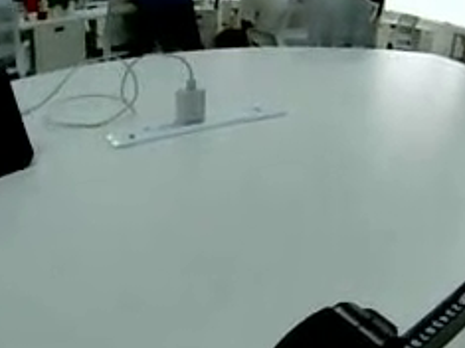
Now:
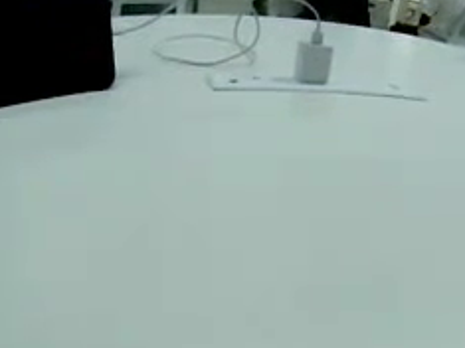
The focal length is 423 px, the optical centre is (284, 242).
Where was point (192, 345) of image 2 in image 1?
[218, 337]
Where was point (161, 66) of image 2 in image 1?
[61, 134]
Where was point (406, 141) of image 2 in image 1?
[285, 156]
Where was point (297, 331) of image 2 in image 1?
[276, 308]
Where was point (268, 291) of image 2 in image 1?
[245, 291]
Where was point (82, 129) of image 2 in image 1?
[32, 208]
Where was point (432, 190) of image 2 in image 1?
[319, 191]
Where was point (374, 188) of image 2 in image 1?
[279, 201]
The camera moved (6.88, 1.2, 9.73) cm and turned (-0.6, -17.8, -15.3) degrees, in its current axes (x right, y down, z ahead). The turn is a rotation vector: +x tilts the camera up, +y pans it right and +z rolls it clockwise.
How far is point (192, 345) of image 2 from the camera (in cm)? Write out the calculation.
In image 1: (218, 337)
Lens distortion: small
Corrected for the turn = (218, 337) rotated by (0.6, 17.8, 15.3) degrees = (327, 328)
Shift in x = 327 − 192 = 135 px
Pixels from centre = 327 − 284 = 43 px
Depth = (focal length × move right − pixels from centre × move ahead) ÷ shift = (423 × 6.88 − 43 × 9.73) ÷ 135 = (2910.24 − 418.39) ÷ 135 = 2491.85 ÷ 135 = 18.5 cm
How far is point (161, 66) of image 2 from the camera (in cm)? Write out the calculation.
In image 1: (61, 134)
Lens distortion: too large to triangulate
Depth by eye ≈ 52.1 cm
